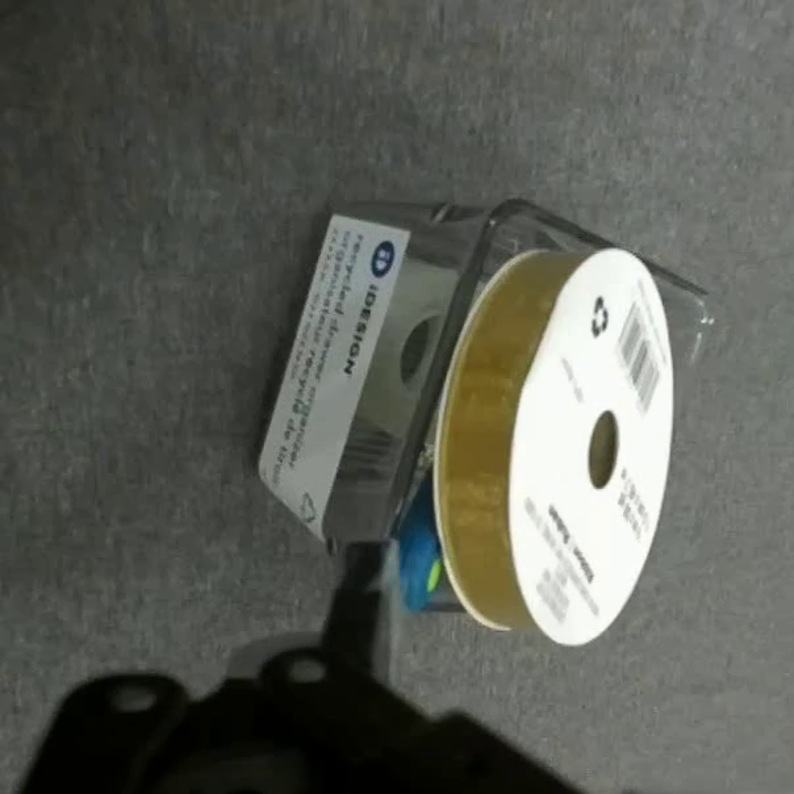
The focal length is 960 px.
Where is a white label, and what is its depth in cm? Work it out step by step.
Pixel: (363, 247)
Edges: (289, 507), (371, 222)
Size in pixels = √((371 - 289)² + (507 - 222)²) = 297 px
True size ≈ 7.8 cm
Depth = focal length · true size / size in pixels = 960 · 7.8 / 297 = 25.2 cm
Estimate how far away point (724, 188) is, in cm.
39.5
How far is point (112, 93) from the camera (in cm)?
22.4
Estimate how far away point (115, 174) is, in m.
0.231
